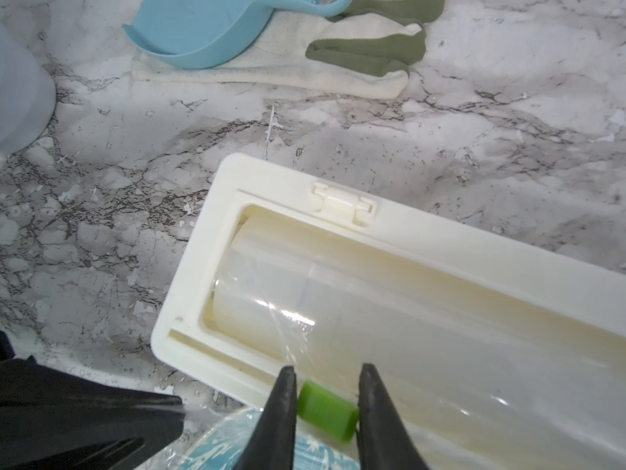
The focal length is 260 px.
**how much distance between gripper fingers and the cream dispenser box at (473, 261)
Measure in centimetres.**
7.2

**Current distance from fingertips to the cream-and-olive cloth at (310, 69)? Measure in centimetres.**
20.0

